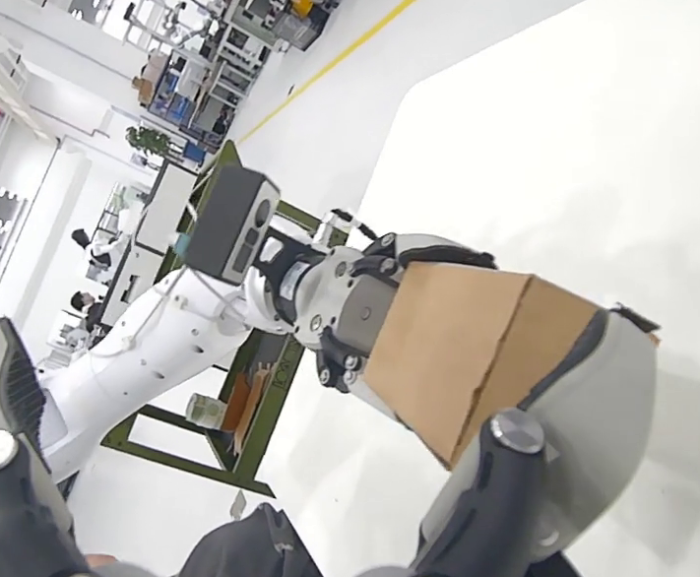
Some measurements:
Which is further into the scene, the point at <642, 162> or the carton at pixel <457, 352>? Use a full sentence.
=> Between the carton at pixel <457, 352> and the point at <642, 162>, the one that lies farther from the camera is the point at <642, 162>.
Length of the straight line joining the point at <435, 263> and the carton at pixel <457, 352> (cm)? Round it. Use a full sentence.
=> The point at <435, 263> and the carton at pixel <457, 352> are 6 cm apart.
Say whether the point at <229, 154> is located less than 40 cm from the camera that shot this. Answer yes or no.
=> No
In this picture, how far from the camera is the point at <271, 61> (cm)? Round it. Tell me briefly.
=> The depth at the point at <271, 61> is 522 cm.
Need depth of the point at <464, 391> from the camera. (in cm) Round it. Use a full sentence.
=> The range from the camera to the point at <464, 391> is 20 cm.
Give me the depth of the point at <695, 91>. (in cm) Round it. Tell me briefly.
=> The point at <695, 91> is at a depth of 33 cm.
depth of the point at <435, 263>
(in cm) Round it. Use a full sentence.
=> Seen from the camera, the point at <435, 263> lies at a depth of 25 cm.
